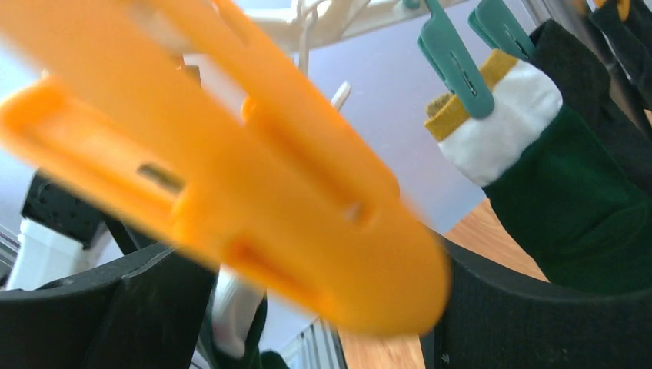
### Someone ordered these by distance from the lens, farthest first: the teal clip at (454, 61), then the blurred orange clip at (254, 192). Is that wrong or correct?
Correct

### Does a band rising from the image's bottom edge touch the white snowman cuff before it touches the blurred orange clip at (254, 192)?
No

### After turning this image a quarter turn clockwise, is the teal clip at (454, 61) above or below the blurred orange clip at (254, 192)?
Below

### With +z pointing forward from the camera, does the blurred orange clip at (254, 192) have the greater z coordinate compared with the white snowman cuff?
No

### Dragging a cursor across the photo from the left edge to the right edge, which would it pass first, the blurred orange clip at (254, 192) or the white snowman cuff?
The blurred orange clip

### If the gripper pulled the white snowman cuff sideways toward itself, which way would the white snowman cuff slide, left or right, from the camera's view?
Left

